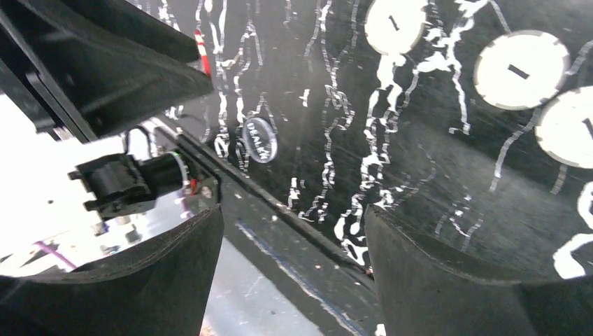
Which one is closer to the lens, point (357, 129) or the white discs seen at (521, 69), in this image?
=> The white discs seen at (521, 69).
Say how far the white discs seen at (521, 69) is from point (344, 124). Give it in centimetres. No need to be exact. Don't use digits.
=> Twelve centimetres.
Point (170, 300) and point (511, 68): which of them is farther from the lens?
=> Point (511, 68).
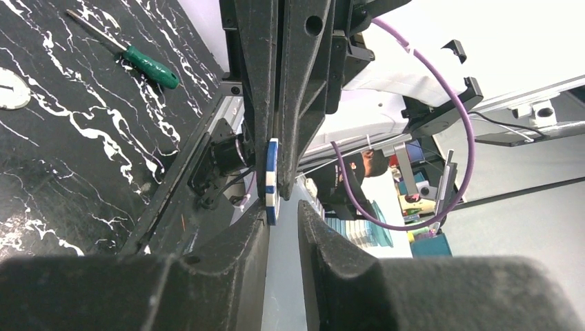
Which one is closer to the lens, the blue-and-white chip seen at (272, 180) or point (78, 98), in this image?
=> The blue-and-white chip seen at (272, 180).
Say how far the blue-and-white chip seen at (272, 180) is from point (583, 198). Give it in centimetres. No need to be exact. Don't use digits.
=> Three hundred fifty-two centimetres.
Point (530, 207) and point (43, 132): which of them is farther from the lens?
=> Point (530, 207).
